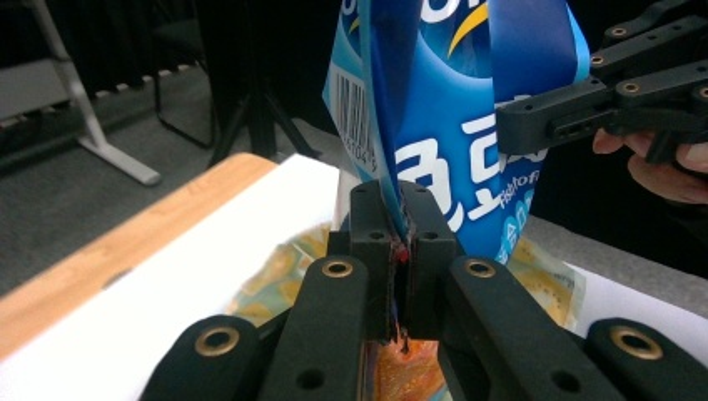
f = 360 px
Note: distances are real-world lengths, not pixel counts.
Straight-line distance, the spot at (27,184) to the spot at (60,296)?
142.0 centimeters.
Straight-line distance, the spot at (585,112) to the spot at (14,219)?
166.0 centimeters.
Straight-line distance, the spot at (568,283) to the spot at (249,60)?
128.9 centimeters.
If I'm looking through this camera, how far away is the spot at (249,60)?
128.3 centimeters.
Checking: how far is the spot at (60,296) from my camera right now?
34.1 centimeters.
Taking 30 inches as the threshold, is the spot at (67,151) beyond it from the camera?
Yep.
